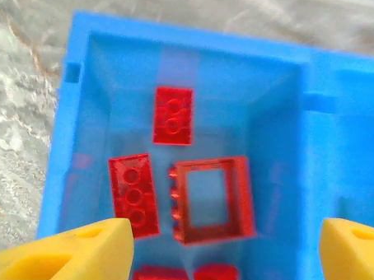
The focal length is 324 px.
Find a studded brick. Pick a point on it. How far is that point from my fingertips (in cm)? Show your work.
Where the fingertips would meet: at (225, 236), depth ~ 9.3 cm
Studded brick: at (171, 114), depth ~ 26.8 cm
Forward = object depth - fingertip depth = 26.8 - 9.3 = 17.5 cm
Right of the fingertips ~ -4.2 cm
Down from the fingertips ~ -3.5 cm
Total distance = sqrt(forward**2 + right**2 + down**2) = sqrt(17.5**2 + (-4.2)**2 + (-3.5)**2) = 18.3 cm
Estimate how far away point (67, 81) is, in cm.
17.4
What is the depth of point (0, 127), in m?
0.261
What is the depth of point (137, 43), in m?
0.191
